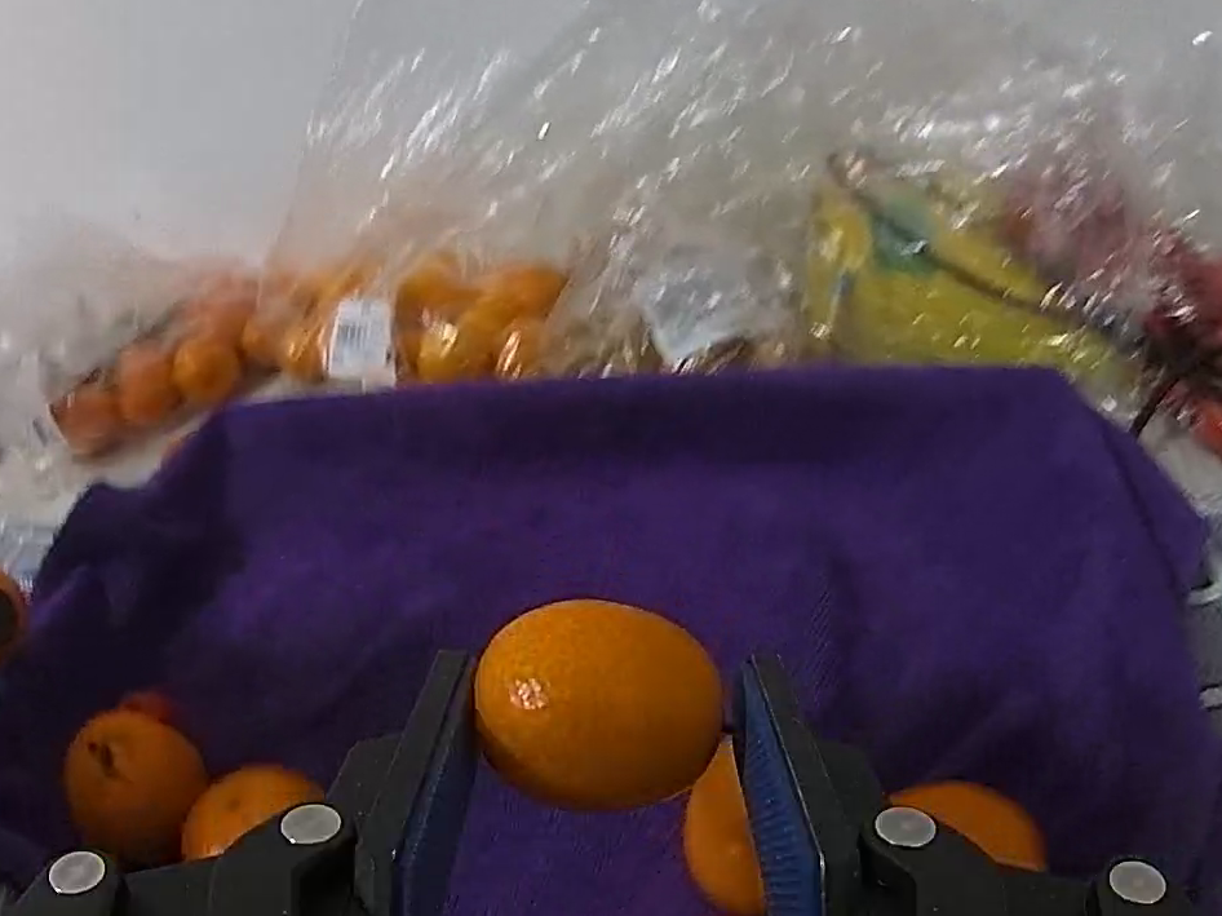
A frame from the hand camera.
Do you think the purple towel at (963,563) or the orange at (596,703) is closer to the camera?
The orange
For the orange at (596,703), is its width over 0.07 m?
No
